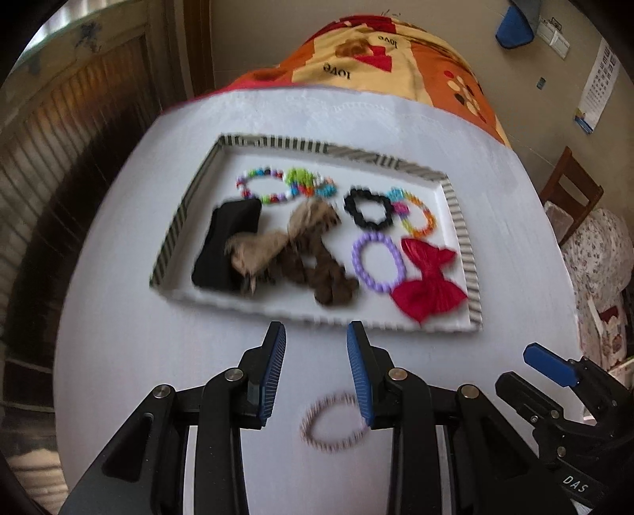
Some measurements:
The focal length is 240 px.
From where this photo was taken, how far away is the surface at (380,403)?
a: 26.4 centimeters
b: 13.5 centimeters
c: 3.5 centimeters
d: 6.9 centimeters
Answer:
d
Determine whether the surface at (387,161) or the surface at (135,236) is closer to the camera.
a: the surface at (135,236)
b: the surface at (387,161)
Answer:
a
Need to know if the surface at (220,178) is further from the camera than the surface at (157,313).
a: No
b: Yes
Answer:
b
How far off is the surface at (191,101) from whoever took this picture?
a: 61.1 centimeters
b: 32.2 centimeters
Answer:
b
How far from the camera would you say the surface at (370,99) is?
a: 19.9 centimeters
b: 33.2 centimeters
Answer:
b
